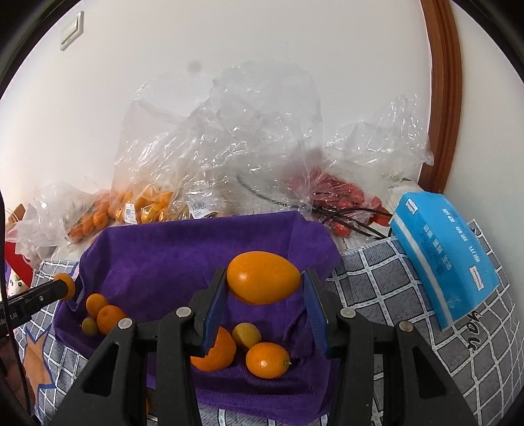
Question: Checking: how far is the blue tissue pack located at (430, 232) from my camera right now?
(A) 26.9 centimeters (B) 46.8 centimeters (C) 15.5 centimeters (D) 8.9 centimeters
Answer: (C)

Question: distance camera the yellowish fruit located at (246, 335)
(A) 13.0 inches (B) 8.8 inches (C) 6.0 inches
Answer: (C)

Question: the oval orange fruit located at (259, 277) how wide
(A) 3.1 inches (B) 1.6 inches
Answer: (B)

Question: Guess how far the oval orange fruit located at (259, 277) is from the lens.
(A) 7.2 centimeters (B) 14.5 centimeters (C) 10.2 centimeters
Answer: (C)

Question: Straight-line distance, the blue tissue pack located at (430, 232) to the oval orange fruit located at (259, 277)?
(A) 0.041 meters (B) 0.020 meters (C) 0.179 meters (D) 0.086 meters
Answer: (C)

